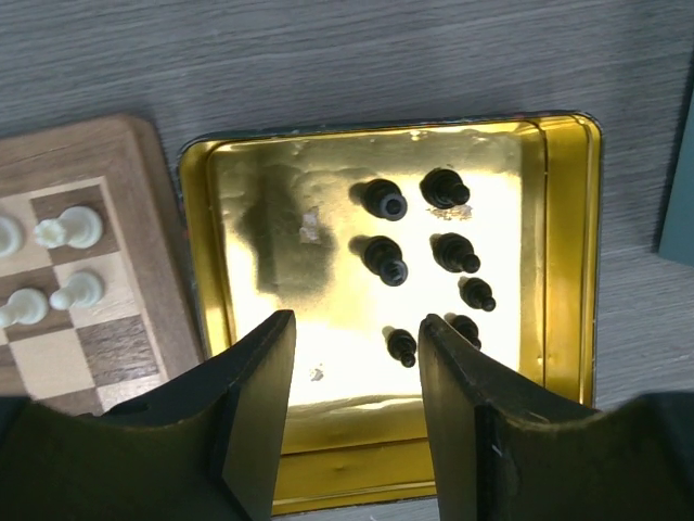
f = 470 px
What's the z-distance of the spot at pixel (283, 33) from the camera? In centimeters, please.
Around 22.1 cm.
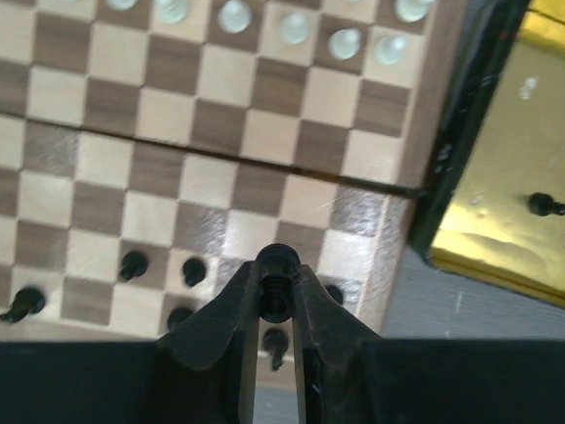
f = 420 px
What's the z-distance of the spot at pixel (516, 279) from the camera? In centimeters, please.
Around 30.1 cm.
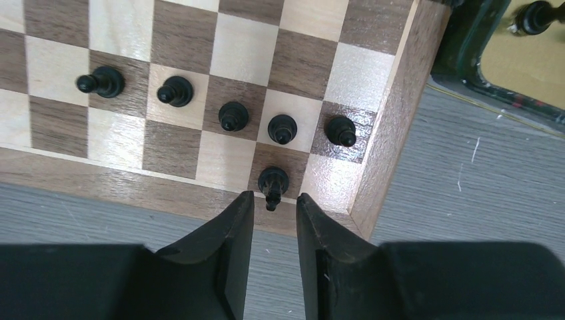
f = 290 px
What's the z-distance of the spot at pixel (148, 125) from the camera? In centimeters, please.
Around 15.7 cm.
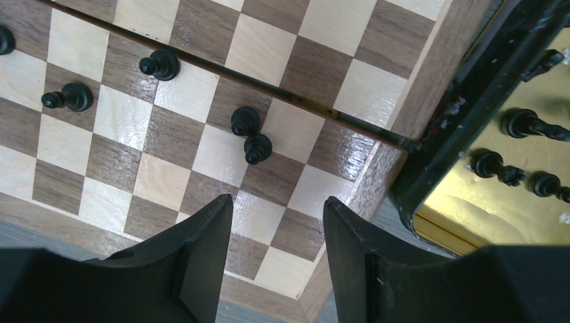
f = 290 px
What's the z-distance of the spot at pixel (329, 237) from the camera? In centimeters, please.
Around 12.3 cm.
